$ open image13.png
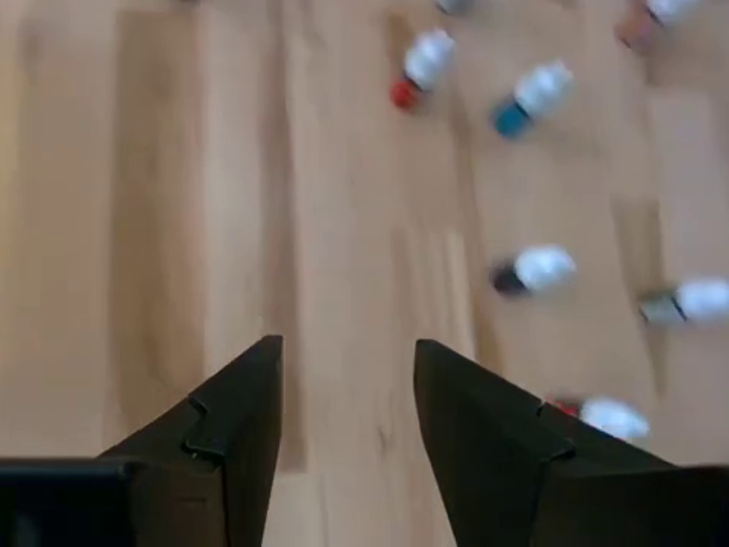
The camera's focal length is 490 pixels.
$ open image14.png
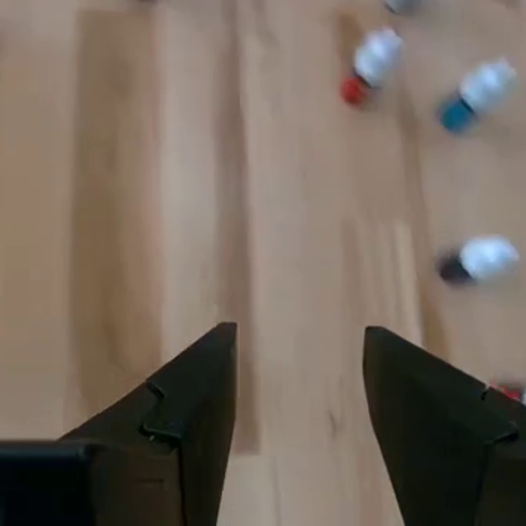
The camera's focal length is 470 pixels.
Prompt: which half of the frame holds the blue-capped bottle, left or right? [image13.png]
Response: Right.

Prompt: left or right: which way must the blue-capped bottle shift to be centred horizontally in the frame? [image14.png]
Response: Left.

